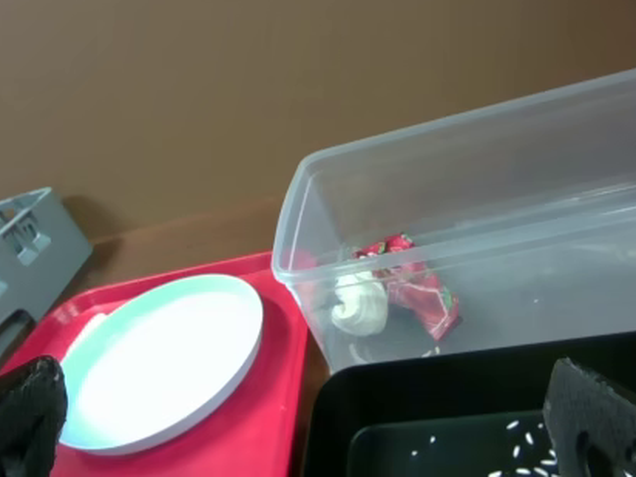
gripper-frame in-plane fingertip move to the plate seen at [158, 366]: left 4.8 inches, then down 8.8 inches
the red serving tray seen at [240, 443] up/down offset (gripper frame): down 7.9 inches
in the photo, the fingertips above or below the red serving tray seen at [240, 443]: above
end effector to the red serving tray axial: 5.9 inches
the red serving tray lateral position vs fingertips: left 1.7 inches
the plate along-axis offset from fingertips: 9.5 inches
